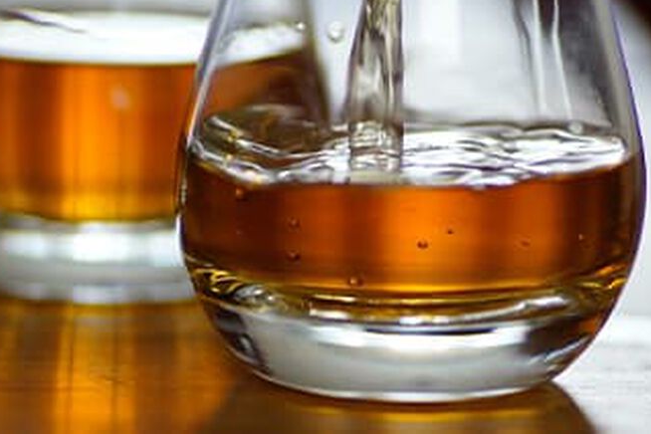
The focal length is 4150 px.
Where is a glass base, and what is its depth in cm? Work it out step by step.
Position in the image: (408, 348)
Edge pixels: (231, 348), (586, 345)
Span in pixels = sqrt((586 - 231)^2 + (348 - 345)^2) = 355 px
Physical span ≈ 4.9 cm
Depth = focal length * physical span / span in pixels = 4150 * 4.9 / 355 = 57.3 cm
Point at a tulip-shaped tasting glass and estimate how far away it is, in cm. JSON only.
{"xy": [458, 106], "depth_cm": 57.9}
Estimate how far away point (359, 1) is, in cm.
58.3
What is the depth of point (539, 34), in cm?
58.3
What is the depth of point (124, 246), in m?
0.63
